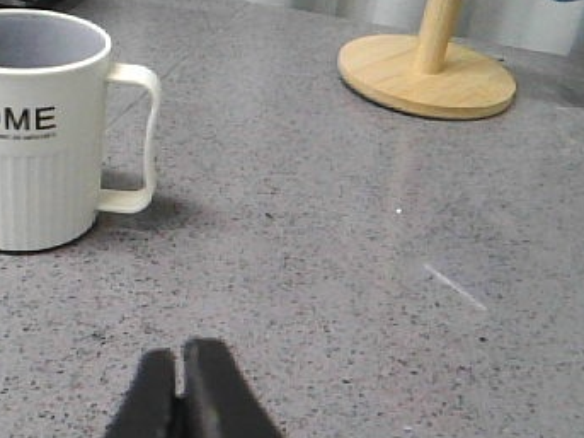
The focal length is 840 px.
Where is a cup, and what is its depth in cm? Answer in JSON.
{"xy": [22, 77], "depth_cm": 35.1}
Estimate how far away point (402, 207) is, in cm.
46.8
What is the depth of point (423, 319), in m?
0.381
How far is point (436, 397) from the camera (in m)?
0.338
